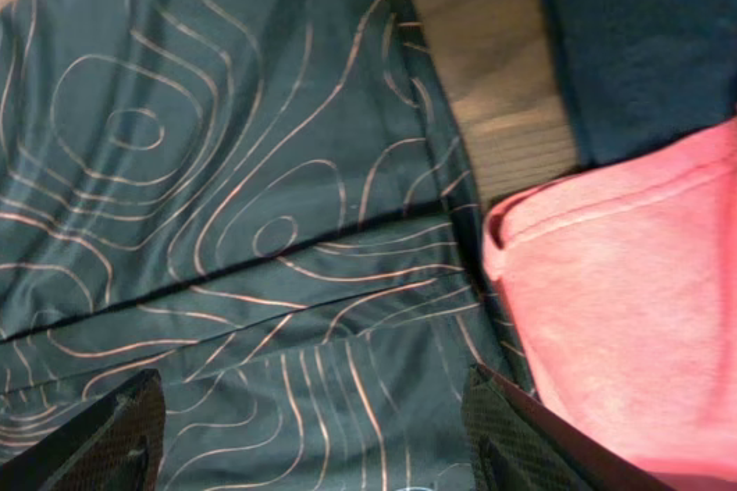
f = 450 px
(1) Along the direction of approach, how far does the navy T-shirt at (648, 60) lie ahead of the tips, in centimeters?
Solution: 11.0 centimeters more.
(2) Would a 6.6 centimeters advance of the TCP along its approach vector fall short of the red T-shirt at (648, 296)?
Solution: Yes
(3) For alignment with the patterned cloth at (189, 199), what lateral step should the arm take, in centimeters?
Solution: Probably 6.2 centimeters left.
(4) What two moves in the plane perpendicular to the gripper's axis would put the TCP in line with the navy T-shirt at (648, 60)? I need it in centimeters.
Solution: It's 12.7 centimeters right and 6.2 centimeters up in the gripper's frame.
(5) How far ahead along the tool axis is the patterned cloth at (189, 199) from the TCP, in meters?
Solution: 0.145 meters more.
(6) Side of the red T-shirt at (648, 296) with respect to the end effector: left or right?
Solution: right
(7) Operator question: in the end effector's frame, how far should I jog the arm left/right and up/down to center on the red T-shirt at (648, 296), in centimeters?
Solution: The in-plane displacement from the gripper axis to the red T-shirt at (648, 296) amounts to 13.7 centimeters right and 2.6 centimeters down.
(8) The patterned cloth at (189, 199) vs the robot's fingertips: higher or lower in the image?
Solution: The patterned cloth at (189, 199) is higher in the image.
